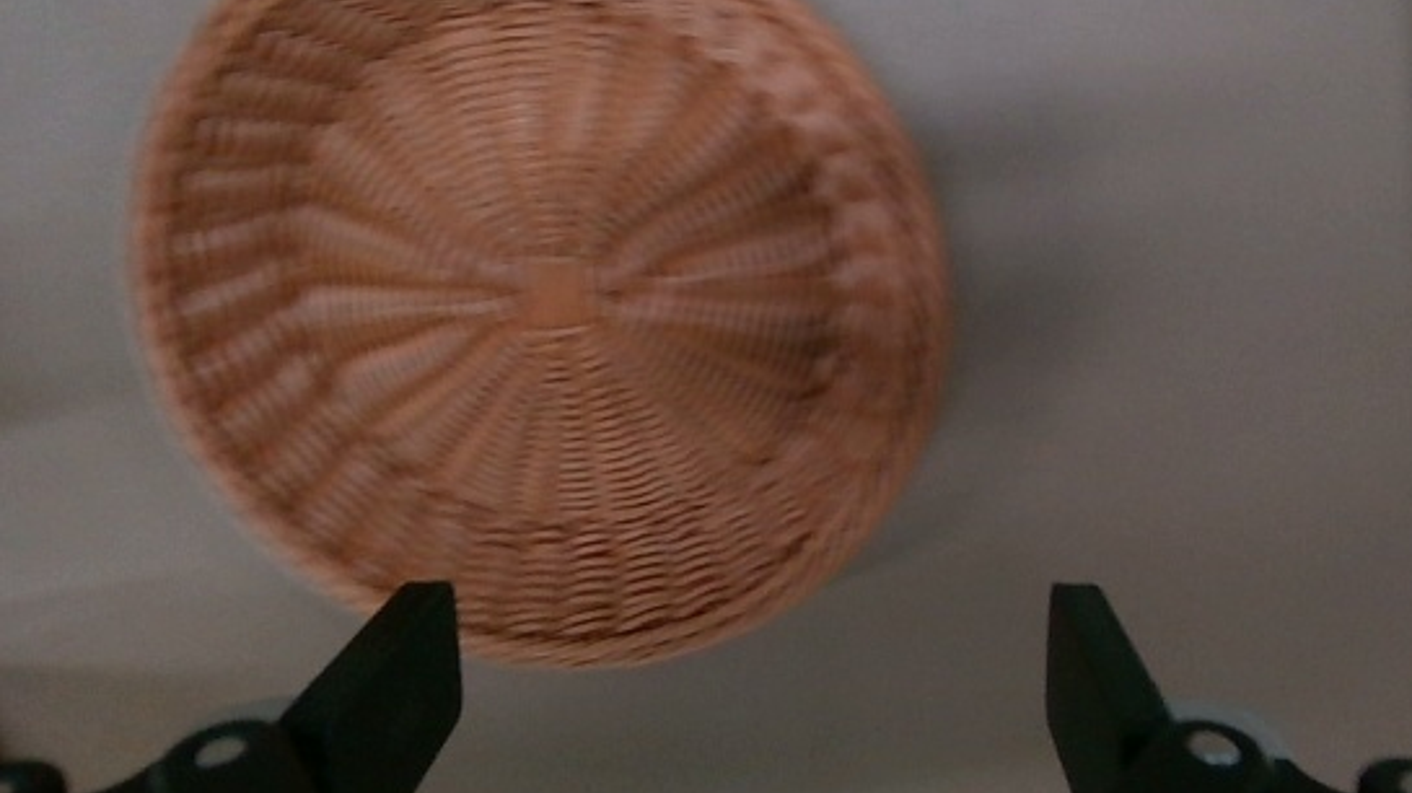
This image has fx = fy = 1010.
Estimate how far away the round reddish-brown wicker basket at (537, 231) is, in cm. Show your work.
True size ≈ 28.8 cm
Opposite edges: (136, 277), (944, 277)
Apparent size = 944 − 136 = 808 px
Distance from the camera = focal length × true size ÷ apparent size = 1010 × 28.8 ÷ 808 = 36.0 cm
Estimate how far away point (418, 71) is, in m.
0.377
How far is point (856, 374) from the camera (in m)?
0.392
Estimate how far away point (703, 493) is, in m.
0.429
